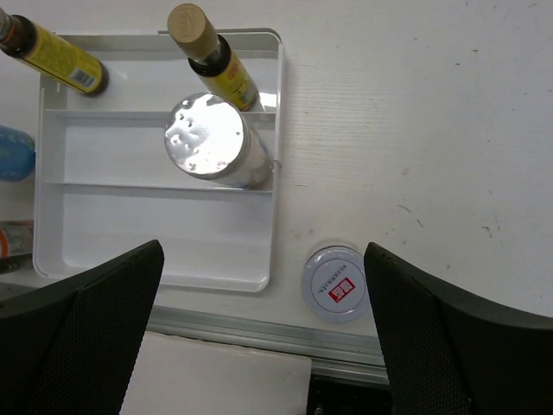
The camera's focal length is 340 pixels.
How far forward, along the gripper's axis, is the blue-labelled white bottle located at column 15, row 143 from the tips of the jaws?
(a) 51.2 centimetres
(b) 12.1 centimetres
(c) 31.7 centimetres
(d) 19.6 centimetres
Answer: d
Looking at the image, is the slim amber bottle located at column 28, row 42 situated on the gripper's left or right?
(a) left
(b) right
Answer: a
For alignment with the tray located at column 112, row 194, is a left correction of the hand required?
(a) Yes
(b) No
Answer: a
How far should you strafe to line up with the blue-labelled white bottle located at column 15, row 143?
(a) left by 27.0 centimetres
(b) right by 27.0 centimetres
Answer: a
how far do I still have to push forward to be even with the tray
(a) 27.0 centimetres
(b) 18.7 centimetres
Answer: b
